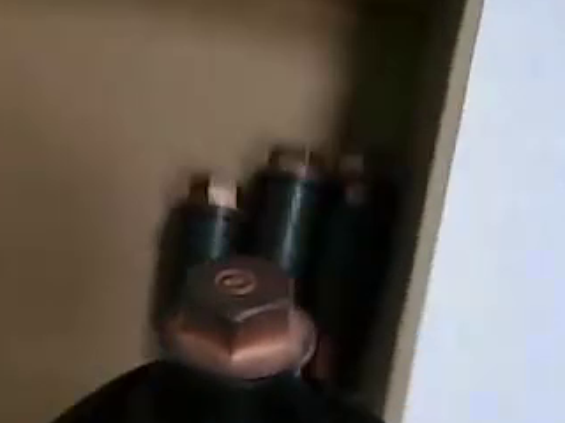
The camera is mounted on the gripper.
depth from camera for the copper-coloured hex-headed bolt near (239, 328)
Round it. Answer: roughly 12 cm
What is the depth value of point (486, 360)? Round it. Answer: roughly 22 cm
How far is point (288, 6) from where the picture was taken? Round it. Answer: roughly 27 cm
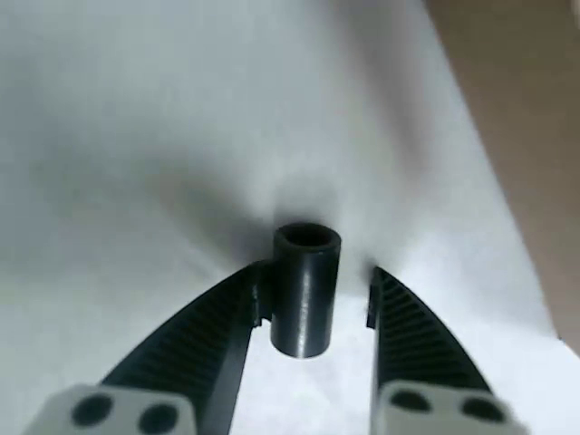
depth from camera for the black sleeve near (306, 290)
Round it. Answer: roughly 13 cm
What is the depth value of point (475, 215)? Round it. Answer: roughly 15 cm
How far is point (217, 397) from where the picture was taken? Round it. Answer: roughly 9 cm
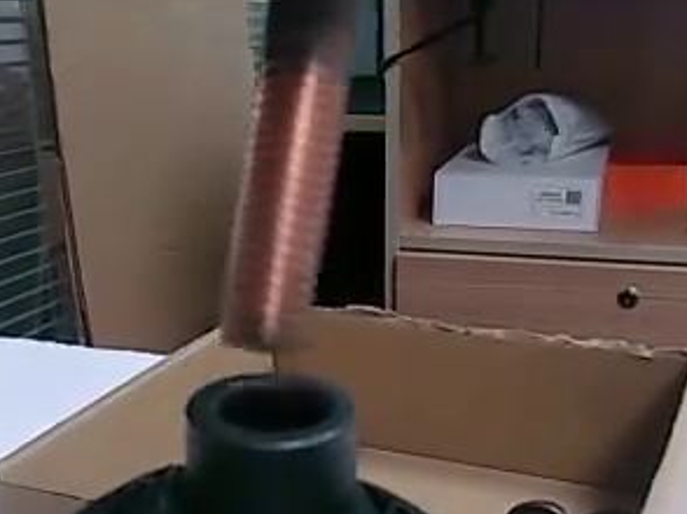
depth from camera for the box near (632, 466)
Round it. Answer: roughly 41 cm
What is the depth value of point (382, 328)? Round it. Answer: roughly 43 cm
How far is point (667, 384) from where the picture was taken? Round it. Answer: roughly 40 cm
